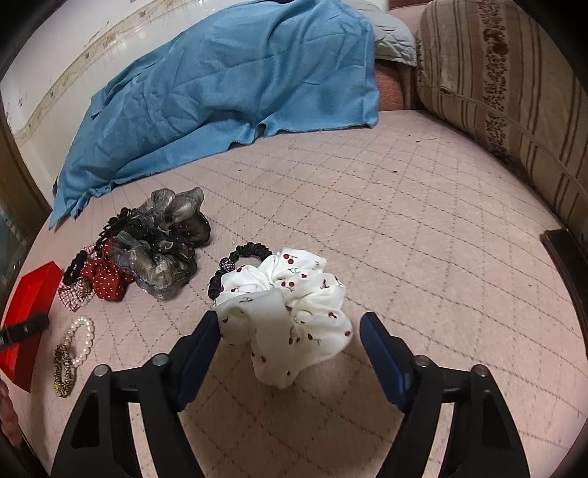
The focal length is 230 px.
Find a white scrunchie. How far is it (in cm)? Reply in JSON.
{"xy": [294, 324], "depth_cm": 11.7}
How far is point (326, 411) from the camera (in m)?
0.105
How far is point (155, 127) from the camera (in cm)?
37.6
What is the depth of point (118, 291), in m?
0.185
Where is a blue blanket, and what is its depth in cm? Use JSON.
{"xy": [256, 68], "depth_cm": 32.7}
